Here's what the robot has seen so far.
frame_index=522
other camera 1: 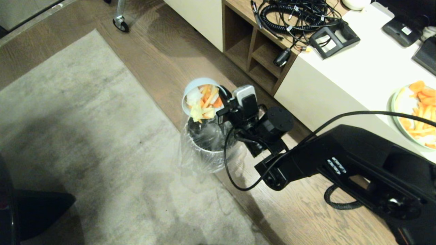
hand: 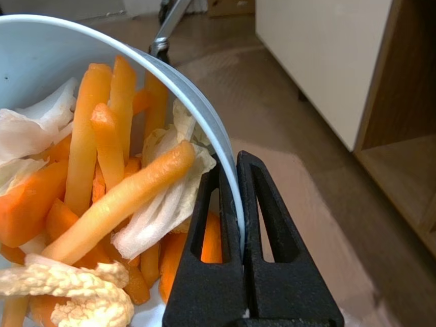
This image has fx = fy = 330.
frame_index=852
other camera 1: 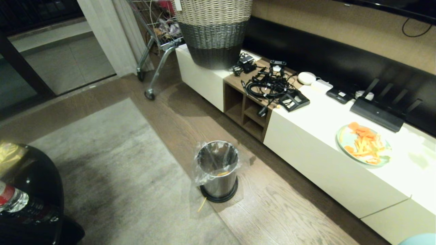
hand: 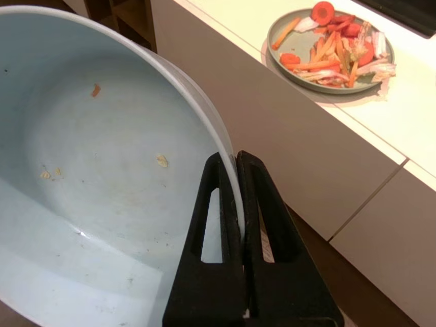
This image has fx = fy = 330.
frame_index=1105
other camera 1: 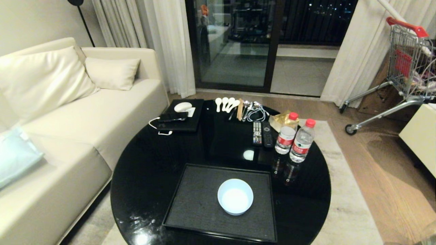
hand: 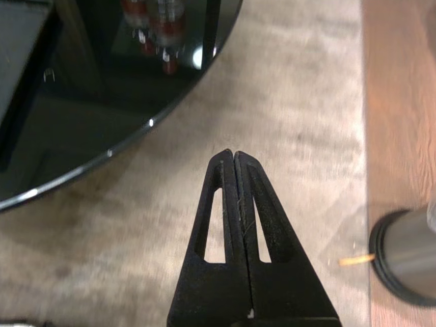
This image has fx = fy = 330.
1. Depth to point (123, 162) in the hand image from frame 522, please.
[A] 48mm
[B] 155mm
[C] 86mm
B
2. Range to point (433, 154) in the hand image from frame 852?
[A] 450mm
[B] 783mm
A
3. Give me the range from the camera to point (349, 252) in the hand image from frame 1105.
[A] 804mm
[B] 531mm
A
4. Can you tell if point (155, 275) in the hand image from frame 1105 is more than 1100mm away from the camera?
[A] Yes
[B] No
B
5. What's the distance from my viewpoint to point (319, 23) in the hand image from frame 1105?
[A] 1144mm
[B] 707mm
A
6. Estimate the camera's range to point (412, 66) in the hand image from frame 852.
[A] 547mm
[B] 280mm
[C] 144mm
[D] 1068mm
A
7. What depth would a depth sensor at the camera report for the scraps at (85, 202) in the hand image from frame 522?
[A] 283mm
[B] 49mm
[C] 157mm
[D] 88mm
C
